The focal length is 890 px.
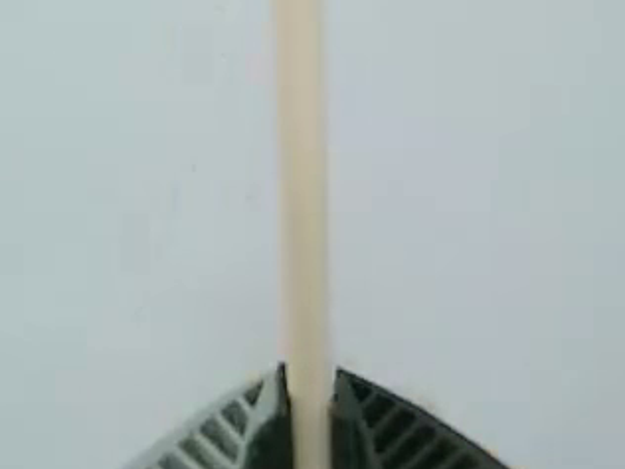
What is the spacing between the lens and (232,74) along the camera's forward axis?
34.7cm

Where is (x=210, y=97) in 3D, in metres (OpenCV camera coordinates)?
(-0.039, -0.053, 0.350)

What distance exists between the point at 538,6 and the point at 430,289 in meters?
0.129

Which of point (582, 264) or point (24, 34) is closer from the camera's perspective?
point (24, 34)

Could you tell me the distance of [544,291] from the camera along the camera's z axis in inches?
15.79

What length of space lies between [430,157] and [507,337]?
9.9 centimetres

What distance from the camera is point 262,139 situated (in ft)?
1.179

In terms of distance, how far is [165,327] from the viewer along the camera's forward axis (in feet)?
1.283

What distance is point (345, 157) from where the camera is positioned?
0.366m

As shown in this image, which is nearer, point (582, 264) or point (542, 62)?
point (542, 62)

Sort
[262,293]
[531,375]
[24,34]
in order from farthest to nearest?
[531,375] > [262,293] > [24,34]

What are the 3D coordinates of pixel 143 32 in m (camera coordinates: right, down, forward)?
(-0.063, -0.075, 0.338)

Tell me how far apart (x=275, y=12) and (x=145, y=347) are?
155 mm

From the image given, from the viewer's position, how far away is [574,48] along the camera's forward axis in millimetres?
354

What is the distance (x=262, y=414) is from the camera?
0.371ft

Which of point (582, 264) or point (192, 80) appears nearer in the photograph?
point (192, 80)

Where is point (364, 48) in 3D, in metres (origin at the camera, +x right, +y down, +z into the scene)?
(0.020, -0.072, 0.347)

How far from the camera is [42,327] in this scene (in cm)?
38.5

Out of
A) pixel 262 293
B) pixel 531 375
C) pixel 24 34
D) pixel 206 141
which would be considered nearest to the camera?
pixel 24 34

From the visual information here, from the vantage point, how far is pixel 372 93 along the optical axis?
355 millimetres

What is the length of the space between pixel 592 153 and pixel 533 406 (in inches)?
5.14

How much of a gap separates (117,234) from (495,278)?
0.540 ft

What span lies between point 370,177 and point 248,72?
0.218 feet
